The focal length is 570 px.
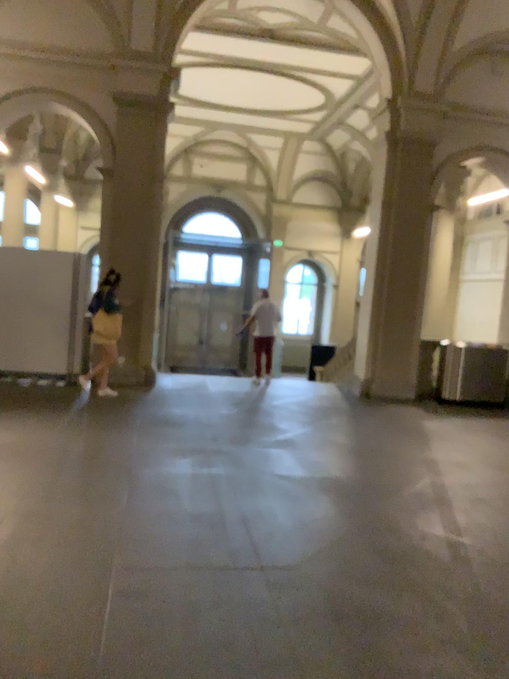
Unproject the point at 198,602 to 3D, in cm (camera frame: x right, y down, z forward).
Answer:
(-28, 129, 281)

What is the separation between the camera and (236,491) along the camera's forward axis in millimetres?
4383

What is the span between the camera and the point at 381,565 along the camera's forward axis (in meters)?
3.35

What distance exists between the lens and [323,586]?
305cm

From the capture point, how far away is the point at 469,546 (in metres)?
3.71

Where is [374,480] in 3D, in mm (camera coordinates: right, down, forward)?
(1008, 1215, 4887)

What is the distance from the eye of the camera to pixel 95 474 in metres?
4.45

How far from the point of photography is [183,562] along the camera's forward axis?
10.5 feet

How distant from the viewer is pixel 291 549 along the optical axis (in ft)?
11.4

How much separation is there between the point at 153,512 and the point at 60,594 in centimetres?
111

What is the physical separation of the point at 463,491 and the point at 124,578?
3.04 metres

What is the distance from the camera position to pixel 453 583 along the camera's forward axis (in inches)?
126

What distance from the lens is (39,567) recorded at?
301 cm

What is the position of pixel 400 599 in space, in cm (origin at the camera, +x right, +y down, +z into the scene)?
(75, 136, 298)
